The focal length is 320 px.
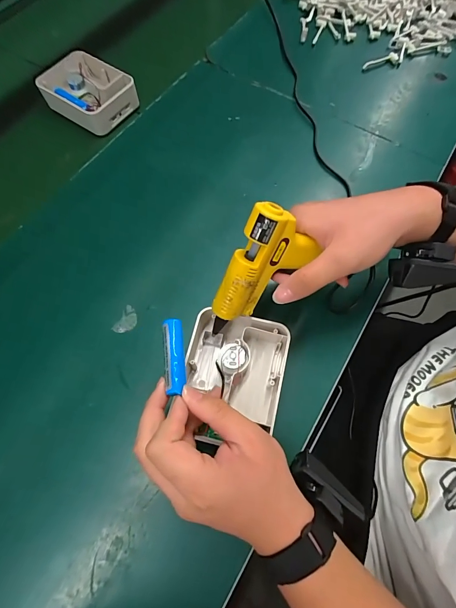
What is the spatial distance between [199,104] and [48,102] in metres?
0.238

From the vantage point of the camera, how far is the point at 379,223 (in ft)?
0.864

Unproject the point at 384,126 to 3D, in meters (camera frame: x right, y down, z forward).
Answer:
(0.243, -0.275, 0.484)

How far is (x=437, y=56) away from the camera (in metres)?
0.541

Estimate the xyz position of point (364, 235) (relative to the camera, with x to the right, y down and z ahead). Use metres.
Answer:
(0.115, -0.058, 0.263)

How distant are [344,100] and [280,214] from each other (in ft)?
1.278

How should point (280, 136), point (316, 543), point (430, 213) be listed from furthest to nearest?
point (280, 136)
point (430, 213)
point (316, 543)

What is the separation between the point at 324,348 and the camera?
0.363 m

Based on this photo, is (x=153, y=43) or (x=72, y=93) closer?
(x=72, y=93)

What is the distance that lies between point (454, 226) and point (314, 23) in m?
0.527

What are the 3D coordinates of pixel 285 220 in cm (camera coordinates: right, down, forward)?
(4.7, -6.8, 25.5)

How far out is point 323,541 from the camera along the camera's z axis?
247mm

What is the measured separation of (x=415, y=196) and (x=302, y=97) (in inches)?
13.13

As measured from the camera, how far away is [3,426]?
0.345 m

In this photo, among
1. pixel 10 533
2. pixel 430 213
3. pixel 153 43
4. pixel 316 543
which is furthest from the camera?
pixel 153 43

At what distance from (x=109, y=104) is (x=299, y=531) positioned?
570 millimetres

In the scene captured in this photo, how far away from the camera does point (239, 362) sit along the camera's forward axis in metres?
0.316

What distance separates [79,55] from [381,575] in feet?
2.723

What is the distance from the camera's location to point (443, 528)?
0.851 ft

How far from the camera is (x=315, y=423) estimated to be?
0.332m

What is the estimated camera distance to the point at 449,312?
0.502 m

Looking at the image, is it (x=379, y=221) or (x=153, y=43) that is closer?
(x=379, y=221)

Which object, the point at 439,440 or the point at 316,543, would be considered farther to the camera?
the point at 439,440
